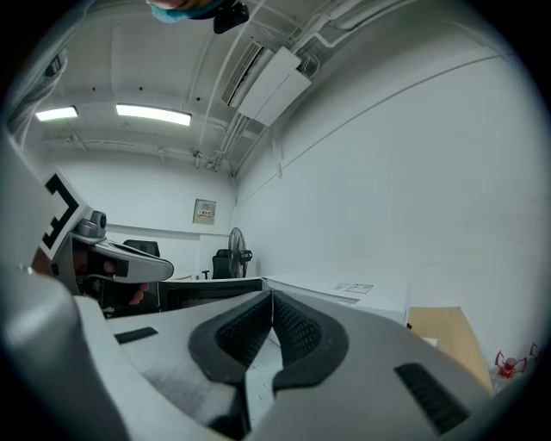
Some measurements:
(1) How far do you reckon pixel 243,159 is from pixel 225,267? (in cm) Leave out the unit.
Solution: 224
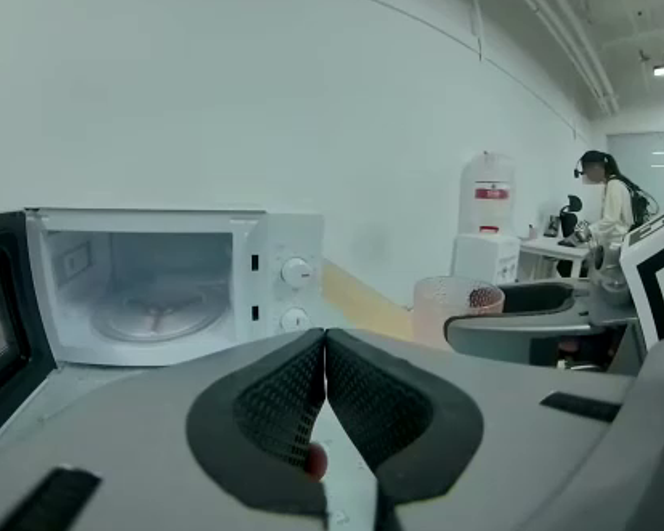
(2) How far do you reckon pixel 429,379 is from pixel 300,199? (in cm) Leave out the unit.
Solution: 96
